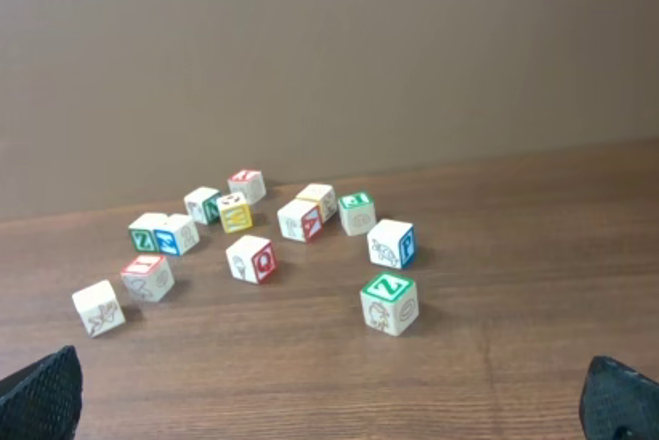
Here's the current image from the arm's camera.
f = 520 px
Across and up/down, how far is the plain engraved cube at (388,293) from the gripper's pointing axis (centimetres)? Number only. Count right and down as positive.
[3.9, 15.0]

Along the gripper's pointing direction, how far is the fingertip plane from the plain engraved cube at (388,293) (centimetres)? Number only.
23.7

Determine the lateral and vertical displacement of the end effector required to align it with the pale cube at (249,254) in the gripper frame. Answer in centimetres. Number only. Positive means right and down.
[-7.4, 16.9]

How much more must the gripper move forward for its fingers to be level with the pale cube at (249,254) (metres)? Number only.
0.319

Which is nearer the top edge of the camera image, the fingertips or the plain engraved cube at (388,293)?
the plain engraved cube at (388,293)

